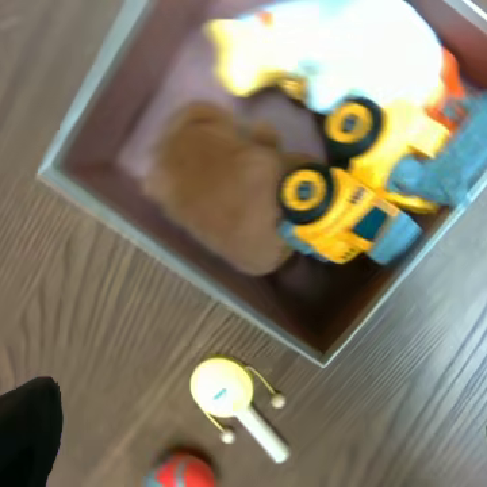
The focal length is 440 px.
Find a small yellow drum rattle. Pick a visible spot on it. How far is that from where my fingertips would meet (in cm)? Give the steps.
Where the fingertips would meet: at (274, 400), depth ≈ 9.5 cm
Small yellow drum rattle: at (223, 386), depth ≈ 34.8 cm
Forward = object depth - fingertip depth = 34.8 - 9.5 = 25.3 cm
Right of the fingertips ≈ -4.3 cm
Down from the fingertips ≈ 7.8 cm
Straight-line distance = √(forward² + right² + down²) = √(25.3² + (-4.3)² + 7.8²) = 26.8 cm
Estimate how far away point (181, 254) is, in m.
0.252
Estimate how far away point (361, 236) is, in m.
0.246
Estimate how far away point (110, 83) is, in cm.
23.3
